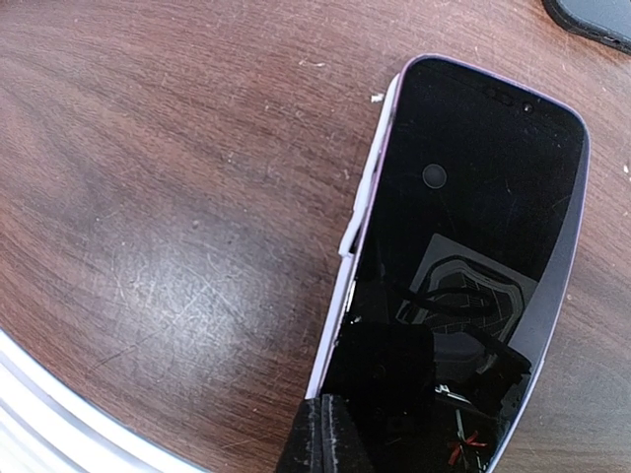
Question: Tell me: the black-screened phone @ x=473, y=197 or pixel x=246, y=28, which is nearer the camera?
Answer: The black-screened phone @ x=473, y=197

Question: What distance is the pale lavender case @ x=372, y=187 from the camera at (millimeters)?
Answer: 93 mm

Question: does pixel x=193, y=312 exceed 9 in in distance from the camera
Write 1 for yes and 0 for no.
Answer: 0

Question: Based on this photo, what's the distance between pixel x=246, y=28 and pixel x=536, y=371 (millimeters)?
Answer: 163 mm

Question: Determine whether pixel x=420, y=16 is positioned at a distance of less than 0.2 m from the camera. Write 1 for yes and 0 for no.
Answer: 1

